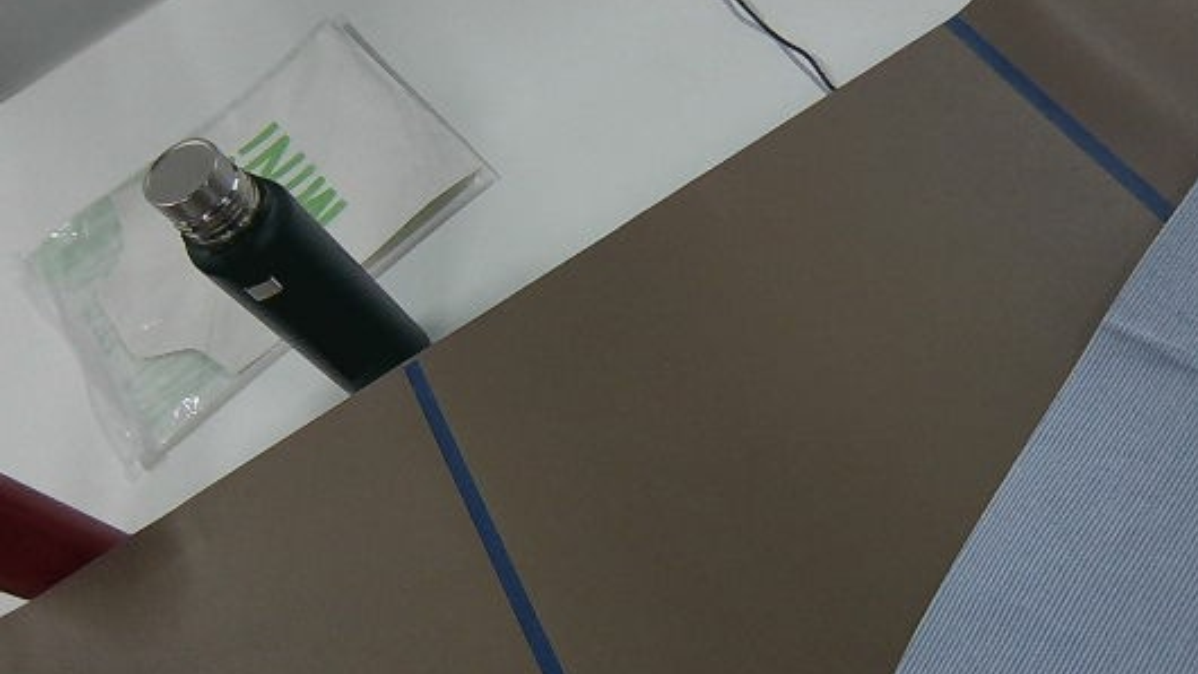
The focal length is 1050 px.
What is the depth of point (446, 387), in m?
0.633
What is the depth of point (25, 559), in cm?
66.7
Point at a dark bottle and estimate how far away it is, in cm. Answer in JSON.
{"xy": [254, 238], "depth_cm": 63.3}
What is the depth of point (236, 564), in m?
0.616
